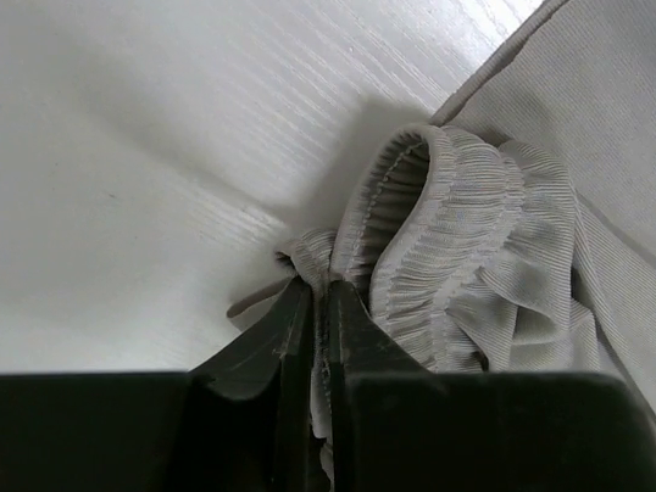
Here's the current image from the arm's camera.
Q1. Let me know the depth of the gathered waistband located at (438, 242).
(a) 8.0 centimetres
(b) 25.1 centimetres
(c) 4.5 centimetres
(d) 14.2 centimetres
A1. (d) 14.2 centimetres

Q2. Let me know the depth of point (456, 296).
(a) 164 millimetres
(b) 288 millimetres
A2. (a) 164 millimetres

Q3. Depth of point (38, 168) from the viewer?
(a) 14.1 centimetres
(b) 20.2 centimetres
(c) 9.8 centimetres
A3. (a) 14.1 centimetres

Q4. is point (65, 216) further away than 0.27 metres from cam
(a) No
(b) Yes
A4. (a) No

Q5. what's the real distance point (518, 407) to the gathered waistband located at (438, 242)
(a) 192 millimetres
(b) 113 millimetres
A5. (b) 113 millimetres

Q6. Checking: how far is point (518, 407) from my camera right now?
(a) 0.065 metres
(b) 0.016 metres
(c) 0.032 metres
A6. (c) 0.032 metres

